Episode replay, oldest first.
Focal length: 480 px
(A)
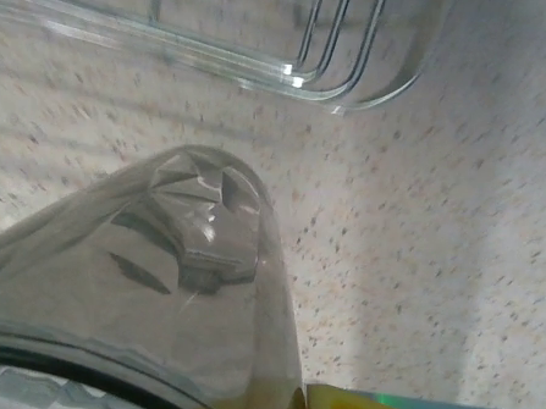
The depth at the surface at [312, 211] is 25 centimeters.
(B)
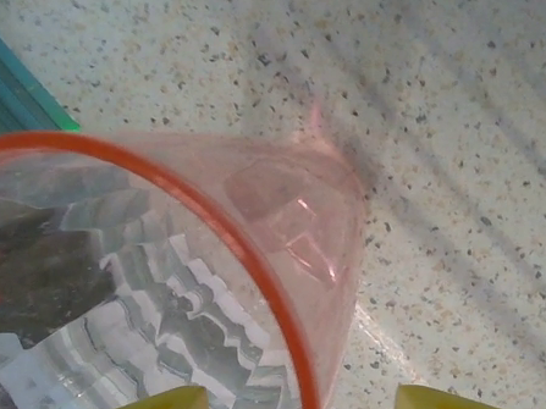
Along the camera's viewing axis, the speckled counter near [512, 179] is 18 centimeters out.
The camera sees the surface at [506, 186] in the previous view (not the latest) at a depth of 26 centimeters.
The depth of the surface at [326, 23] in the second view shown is 19 centimeters.
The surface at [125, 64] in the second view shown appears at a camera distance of 22 centimeters.
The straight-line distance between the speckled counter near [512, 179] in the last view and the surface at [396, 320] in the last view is 7 centimeters.
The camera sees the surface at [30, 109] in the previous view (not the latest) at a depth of 22 centimeters.
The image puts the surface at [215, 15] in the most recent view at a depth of 20 centimeters.
